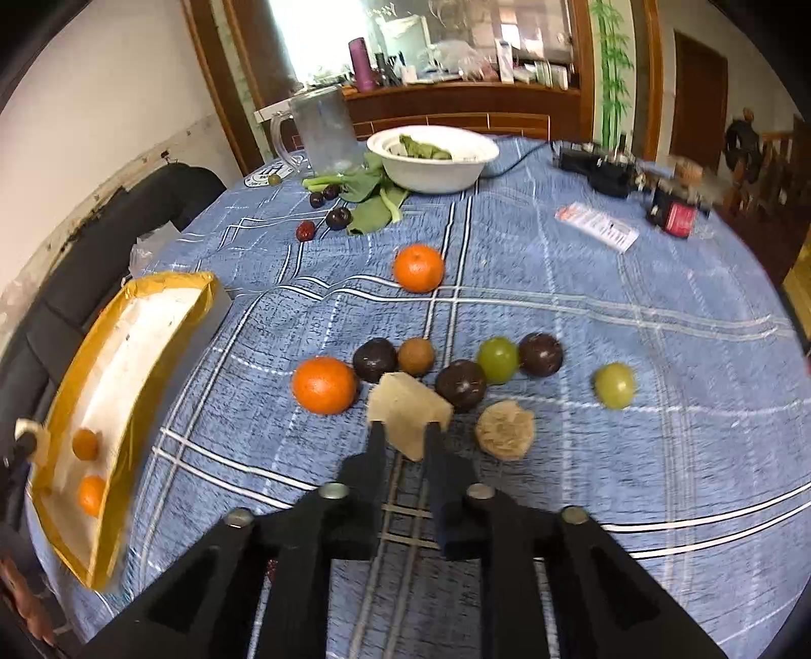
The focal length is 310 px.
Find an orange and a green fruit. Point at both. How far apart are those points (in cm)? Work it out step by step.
Orange: pixel (418, 266), depth: about 20.9 cm
Green fruit: pixel (496, 358), depth: about 15.8 cm
Offset in the image plane: about 7.3 cm
Depth offset = 20.9 - 15.8 = 5.1 cm
Straight-line distance = sqrt(offset in the image plane^2 + depth offset^2) = sqrt(7.3^2 + 5.1^2) = 8.9 cm
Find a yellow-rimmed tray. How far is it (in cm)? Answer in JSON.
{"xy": [153, 317], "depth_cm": 28.0}
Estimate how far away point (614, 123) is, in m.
0.688
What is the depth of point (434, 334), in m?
0.201
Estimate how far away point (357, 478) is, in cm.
8.7
